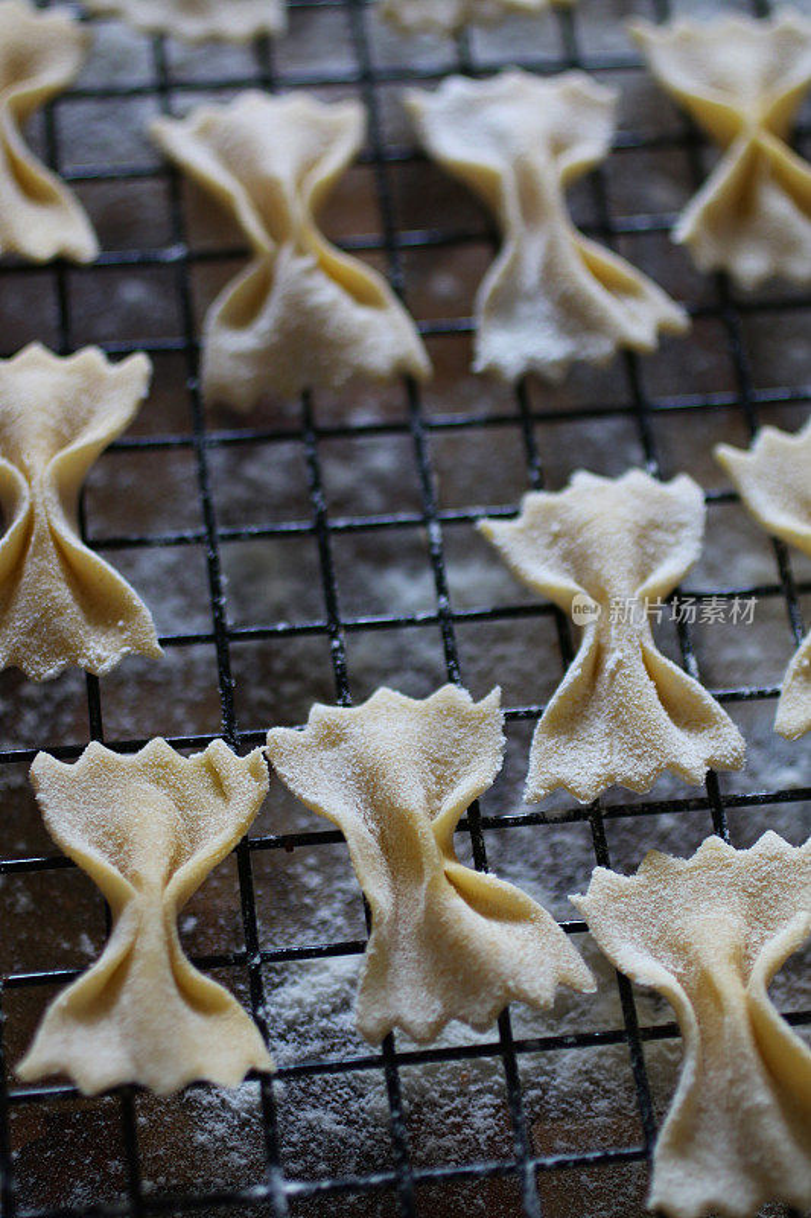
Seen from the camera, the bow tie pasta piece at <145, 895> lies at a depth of 280 millimetres.
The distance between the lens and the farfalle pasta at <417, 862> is 287 millimetres.
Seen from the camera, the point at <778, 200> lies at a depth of 349 millimetres.
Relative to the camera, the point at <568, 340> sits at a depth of 331 millimetres.
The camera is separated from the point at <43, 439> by 309 millimetres.
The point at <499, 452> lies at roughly 348 millimetres from the camera.
